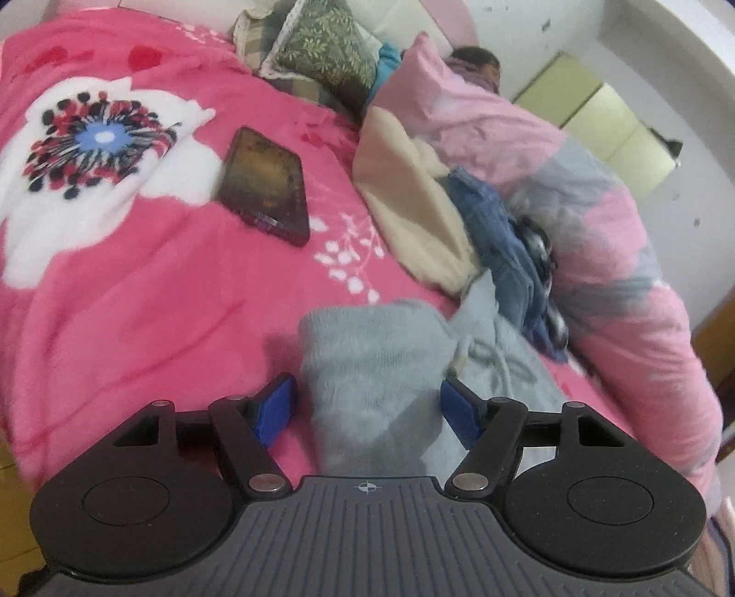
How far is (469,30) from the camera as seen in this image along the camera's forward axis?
3.193 feet

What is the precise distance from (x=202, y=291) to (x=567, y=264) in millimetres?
651

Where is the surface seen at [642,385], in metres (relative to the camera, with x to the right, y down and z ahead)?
(0.618, 0.188, 0.582)

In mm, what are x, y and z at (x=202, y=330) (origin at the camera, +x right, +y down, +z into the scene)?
(-74, 12, 139)

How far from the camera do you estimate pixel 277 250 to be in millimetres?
221

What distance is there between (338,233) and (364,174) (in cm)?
15.9

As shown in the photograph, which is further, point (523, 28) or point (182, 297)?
point (523, 28)

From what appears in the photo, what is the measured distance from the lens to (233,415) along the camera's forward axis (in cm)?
8.7

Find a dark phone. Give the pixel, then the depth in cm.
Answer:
(264, 184), 25.1 cm

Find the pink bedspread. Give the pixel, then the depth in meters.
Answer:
[138,299], 0.122 meters

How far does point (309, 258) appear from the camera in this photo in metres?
0.241

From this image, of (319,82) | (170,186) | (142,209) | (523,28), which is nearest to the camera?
(142,209)

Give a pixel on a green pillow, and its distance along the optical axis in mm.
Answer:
[326,51], 486 mm

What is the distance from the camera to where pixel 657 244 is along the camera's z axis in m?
1.874

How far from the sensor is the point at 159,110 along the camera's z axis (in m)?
0.220

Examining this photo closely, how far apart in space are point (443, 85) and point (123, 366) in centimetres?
58.1

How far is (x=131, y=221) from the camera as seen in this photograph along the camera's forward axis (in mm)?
143

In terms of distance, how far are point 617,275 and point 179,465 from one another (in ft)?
2.405

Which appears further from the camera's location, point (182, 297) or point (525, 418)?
point (182, 297)

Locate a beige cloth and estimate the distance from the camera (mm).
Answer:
(414, 207), 386 mm

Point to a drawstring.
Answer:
(494, 363)

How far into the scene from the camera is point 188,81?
288 mm

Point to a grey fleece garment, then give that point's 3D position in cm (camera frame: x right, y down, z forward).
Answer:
[372, 363], at (0.1, 2.7, 15.0)
